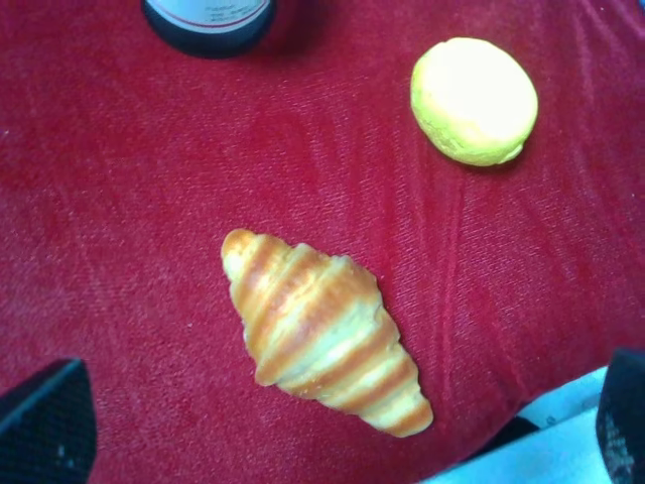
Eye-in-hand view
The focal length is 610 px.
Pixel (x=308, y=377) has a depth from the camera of 326 mm.
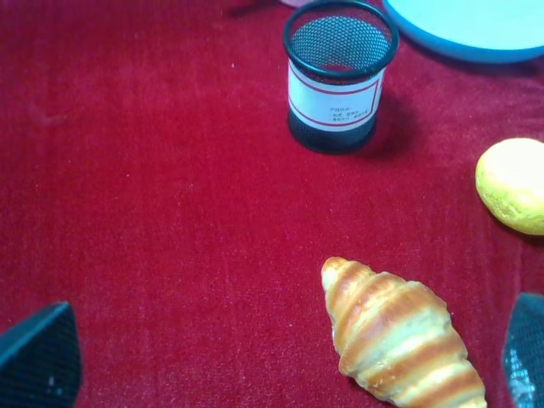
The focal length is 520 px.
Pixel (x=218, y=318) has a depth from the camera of 383 mm.
